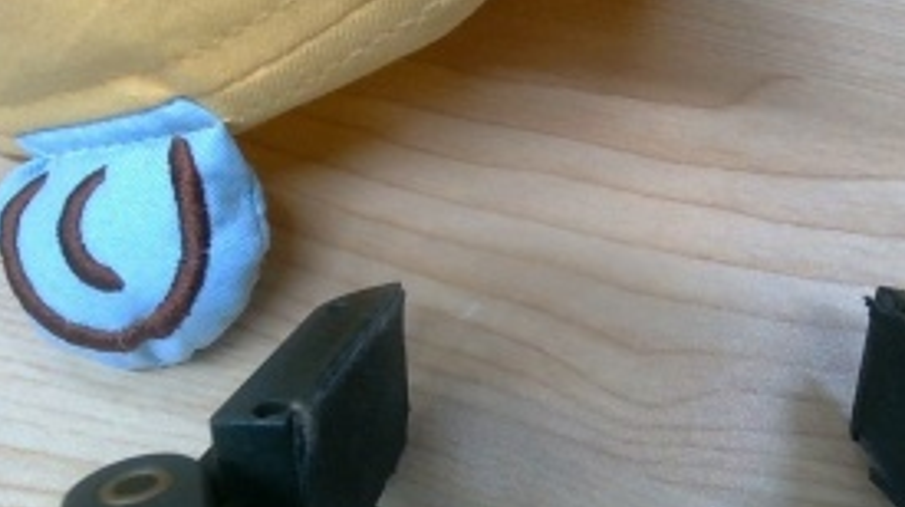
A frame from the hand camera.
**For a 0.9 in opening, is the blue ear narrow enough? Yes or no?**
No.

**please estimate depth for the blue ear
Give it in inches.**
3.9 in.

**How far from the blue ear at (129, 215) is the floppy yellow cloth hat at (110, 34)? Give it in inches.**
0.9 in.

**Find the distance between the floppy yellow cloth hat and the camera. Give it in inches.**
3.7 in.

